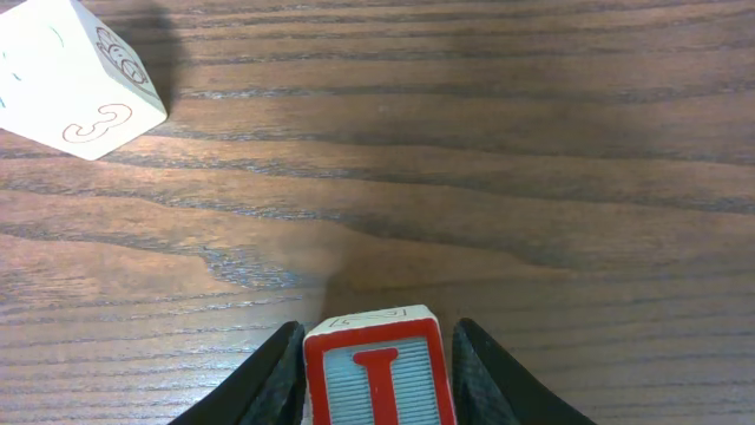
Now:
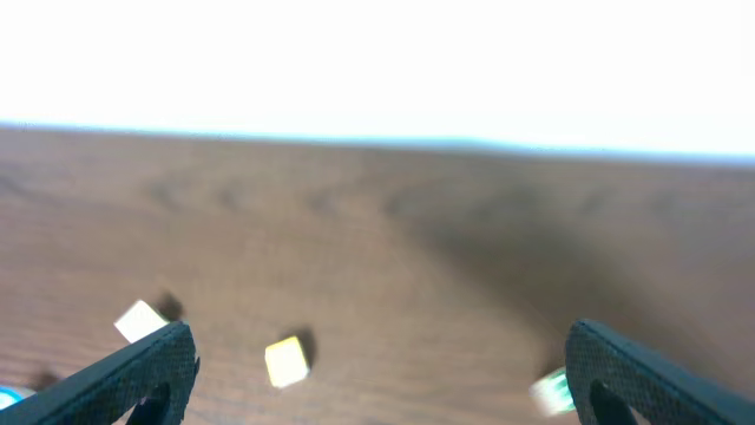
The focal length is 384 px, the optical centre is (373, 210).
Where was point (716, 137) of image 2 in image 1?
out of view
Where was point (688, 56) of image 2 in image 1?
out of view
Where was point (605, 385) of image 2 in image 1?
on the gripper
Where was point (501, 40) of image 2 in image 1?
out of view
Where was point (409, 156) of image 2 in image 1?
out of view
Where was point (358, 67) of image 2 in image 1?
out of view
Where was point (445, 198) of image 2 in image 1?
out of view
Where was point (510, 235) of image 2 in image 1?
out of view
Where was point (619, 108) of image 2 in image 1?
out of view
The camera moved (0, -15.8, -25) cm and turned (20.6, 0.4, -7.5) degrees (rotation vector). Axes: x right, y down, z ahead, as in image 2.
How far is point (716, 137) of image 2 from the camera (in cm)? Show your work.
Same point in image 1: out of view, so can't triangulate
Depth by eye ≈ 49.5 cm
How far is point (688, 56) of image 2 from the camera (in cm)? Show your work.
Same point in image 1: out of view, so can't triangulate
Depth by eye ≈ 41.2 cm
